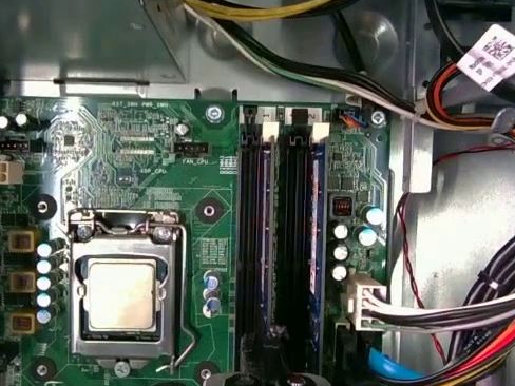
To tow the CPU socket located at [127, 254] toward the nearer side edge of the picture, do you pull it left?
yes

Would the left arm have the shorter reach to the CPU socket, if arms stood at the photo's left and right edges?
yes

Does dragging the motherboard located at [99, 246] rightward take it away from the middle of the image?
no

